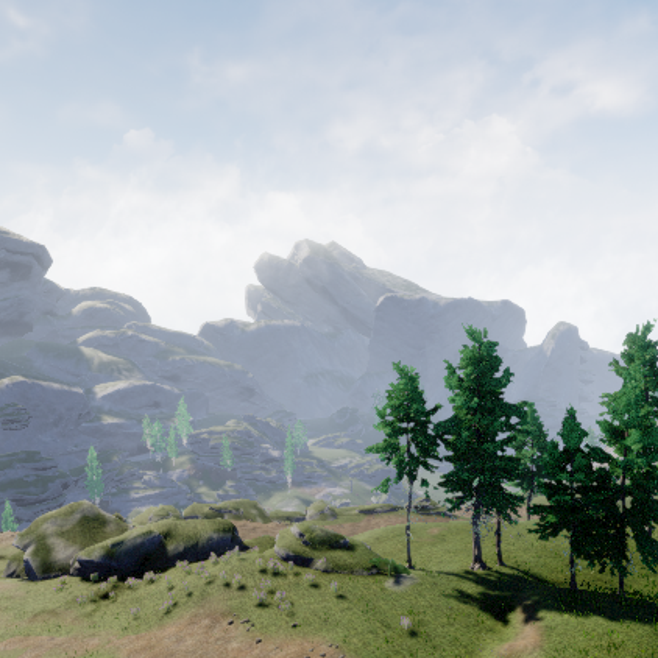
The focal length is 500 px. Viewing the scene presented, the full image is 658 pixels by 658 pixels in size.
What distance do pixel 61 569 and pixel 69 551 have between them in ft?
5.46

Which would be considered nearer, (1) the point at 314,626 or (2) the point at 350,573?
(1) the point at 314,626

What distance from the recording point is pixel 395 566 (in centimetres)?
2739

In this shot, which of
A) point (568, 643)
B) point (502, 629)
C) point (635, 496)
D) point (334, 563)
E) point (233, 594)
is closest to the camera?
point (568, 643)

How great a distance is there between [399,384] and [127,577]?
2278 cm

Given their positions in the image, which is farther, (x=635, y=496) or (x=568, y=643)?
(x=635, y=496)

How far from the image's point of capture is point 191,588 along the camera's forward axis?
27.4m

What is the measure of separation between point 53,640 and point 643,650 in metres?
27.7

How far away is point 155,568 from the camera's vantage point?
32.0 m

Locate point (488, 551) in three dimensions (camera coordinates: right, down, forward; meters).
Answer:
(10.15, 14.62, 31.96)

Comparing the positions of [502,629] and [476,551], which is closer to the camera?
[502,629]

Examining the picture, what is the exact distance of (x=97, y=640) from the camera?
24034 mm

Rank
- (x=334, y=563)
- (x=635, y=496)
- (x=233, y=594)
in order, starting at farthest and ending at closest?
1. (x=334, y=563)
2. (x=233, y=594)
3. (x=635, y=496)

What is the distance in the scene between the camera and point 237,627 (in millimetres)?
23214

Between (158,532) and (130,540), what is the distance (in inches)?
78.6

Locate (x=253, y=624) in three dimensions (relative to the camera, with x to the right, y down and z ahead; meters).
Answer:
(-3.81, 14.94, 23.16)

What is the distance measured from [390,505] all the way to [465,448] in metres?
44.6

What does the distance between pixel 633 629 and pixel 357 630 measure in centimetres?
1093

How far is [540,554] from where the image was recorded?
30849mm

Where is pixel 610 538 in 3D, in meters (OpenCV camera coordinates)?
(12.52, 9.68, 22.95)

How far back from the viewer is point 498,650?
65.0 ft

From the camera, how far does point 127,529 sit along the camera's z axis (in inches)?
1526

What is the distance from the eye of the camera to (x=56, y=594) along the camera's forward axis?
3043 centimetres
